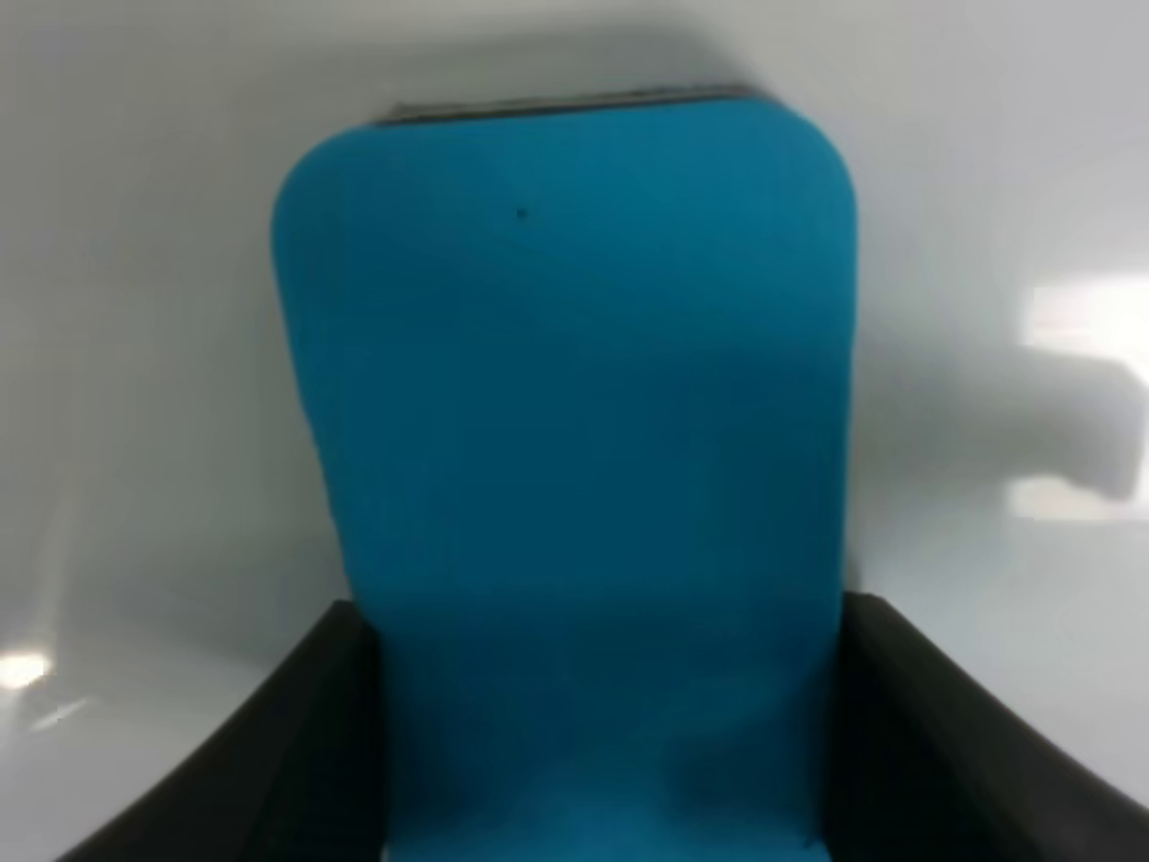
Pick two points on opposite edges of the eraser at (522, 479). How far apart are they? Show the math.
Physical span ≈ 5.3 cm
Opposite edges: (325, 479), (846, 479)
Span in the image = 846 − 325 = 521 px
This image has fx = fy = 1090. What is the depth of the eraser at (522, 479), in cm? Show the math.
Distance = focal length × physical span / span in the image = 1090 × 5.3 / 521 = 11.1 cm
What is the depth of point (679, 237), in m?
0.10
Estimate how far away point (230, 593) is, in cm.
12.7
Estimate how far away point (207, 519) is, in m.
0.12
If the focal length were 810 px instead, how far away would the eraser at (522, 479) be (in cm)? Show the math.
Distance = focal length × physical span / span in the image = 810 × 5.3 / 521 = 8.2 cm
